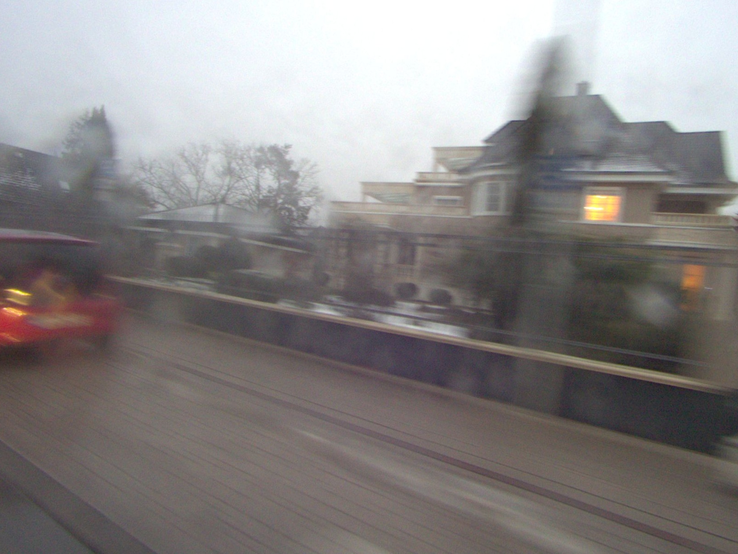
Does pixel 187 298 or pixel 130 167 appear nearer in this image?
pixel 187 298

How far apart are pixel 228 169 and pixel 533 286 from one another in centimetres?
5323

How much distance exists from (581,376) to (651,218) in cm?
2205

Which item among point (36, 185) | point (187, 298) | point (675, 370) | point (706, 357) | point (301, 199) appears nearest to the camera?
point (706, 357)

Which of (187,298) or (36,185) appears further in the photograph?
(36,185)

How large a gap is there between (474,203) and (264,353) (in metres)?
22.0

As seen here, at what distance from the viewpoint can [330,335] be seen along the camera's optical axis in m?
7.20

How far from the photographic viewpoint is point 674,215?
22795mm

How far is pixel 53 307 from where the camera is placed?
520 centimetres

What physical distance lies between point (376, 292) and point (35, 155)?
131 ft

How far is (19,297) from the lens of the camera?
16.3 ft

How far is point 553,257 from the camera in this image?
17.1ft

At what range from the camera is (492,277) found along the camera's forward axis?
23.2 feet

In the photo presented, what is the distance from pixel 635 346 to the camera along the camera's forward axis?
5.38 metres

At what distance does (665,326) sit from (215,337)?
671 centimetres

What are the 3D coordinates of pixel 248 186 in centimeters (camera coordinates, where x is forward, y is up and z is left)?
(6404, 1209, 1672)

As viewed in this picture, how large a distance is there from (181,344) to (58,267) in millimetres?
2278

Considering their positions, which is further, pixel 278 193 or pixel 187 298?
pixel 278 193

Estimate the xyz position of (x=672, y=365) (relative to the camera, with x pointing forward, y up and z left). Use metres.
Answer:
(5.31, -1.01, -3.60)

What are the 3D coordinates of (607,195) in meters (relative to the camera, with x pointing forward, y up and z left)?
(5.09, 0.88, -2.68)

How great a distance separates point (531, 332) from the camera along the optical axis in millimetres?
6733

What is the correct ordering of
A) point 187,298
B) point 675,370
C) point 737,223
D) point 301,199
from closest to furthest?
point 737,223, point 675,370, point 187,298, point 301,199

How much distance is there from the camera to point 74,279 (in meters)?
5.38
